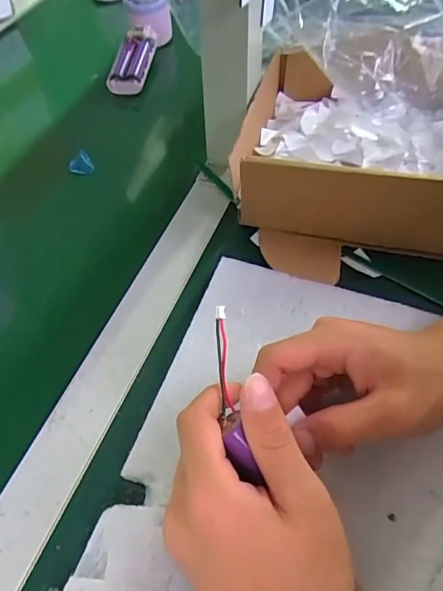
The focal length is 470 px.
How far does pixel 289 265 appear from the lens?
403mm

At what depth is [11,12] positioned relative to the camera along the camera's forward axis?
66.7cm

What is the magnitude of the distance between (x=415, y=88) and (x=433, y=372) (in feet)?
0.858

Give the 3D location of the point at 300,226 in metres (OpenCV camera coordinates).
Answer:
(0.064, -0.056, 0.385)

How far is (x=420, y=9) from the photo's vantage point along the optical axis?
0.396 metres

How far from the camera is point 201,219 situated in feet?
1.357

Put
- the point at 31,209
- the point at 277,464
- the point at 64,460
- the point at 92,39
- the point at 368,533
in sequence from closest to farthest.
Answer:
1. the point at 277,464
2. the point at 368,533
3. the point at 64,460
4. the point at 31,209
5. the point at 92,39

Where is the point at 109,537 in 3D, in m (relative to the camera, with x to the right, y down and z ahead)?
(-0.061, 0.132, 0.248)

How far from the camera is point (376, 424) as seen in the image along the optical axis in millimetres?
228

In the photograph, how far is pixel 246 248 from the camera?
38.1 cm

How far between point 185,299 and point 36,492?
0.547ft

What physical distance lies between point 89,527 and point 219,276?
189 mm

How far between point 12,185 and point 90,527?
1.775 ft

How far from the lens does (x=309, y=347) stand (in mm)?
235

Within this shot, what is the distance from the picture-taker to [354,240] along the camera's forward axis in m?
0.382

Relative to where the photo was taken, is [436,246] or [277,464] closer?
[277,464]

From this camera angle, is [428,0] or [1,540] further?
[428,0]

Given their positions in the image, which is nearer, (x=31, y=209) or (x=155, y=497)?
(x=155, y=497)

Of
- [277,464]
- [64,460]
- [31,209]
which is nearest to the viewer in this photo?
[277,464]

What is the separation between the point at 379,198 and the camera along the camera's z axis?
0.342 metres

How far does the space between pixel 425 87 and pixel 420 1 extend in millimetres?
67

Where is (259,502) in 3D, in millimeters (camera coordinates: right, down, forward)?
(16, 85, 189)

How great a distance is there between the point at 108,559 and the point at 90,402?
0.334ft
